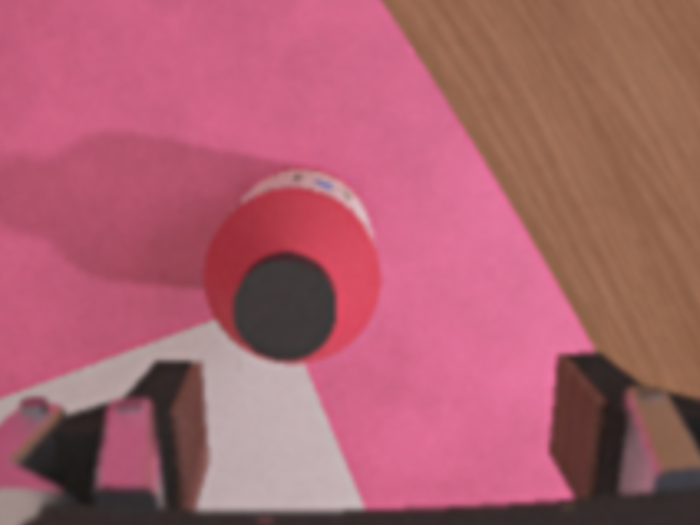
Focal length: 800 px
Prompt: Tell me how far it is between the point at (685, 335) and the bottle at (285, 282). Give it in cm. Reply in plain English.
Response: It comes to 110.0 centimetres.

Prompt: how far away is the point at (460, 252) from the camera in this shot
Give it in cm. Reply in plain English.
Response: It's about 35.6 centimetres away.

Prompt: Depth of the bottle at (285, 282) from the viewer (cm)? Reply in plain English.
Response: The camera is 22.3 centimetres from the bottle at (285, 282).

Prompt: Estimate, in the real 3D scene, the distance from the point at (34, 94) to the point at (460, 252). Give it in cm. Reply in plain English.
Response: I'd say 20.7 centimetres.

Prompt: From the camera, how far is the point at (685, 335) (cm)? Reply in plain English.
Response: Maybe 117.2 centimetres.

